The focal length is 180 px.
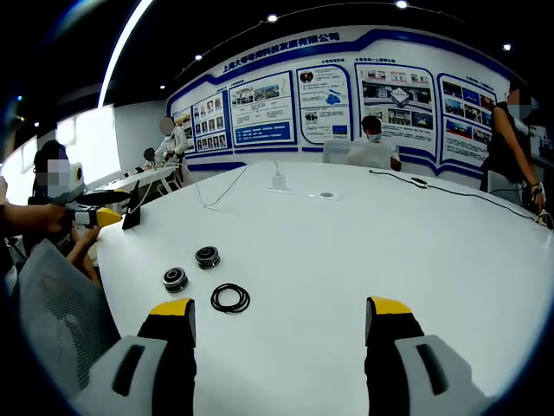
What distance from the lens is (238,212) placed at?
1.590ft

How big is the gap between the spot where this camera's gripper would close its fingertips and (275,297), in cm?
10.7

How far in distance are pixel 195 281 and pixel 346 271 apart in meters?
0.234

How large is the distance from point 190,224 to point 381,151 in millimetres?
1051

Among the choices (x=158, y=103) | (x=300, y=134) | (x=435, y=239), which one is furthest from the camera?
(x=158, y=103)

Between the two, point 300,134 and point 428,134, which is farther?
point 300,134

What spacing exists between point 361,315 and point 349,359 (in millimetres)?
62

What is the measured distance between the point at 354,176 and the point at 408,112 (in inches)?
61.63

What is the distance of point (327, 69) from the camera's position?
164.3 cm

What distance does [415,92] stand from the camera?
4.090 feet

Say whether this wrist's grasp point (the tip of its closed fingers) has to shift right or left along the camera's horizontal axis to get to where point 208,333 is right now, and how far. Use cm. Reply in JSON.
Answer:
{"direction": "left", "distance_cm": 8.9}

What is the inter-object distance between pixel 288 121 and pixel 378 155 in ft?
5.371

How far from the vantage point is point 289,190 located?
0.622 metres

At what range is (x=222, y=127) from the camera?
9.213 feet

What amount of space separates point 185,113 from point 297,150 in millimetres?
2721

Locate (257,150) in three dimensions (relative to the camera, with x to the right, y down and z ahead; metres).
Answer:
(-0.354, -0.992, 2.678)

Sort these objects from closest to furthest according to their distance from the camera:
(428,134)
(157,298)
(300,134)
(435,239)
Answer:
(157,298) < (435,239) < (428,134) < (300,134)

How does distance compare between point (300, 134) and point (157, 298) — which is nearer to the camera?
point (157, 298)

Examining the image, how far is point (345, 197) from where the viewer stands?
0.537 meters

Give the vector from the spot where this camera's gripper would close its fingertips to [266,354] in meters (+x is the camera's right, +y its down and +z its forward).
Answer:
(-0.019, 0.081, 0.021)

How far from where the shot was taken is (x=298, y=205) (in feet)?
1.639

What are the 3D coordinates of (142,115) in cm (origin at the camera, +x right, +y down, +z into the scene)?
(-318.3, -228.7, 284.3)

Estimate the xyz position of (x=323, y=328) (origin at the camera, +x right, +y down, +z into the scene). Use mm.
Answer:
(47, 126, 171)

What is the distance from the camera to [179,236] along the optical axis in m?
0.386

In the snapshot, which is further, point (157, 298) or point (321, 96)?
point (321, 96)

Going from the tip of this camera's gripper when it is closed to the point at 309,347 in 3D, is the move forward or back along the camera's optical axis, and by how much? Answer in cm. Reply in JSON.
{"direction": "forward", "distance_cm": 2.6}

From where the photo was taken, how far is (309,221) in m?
0.411
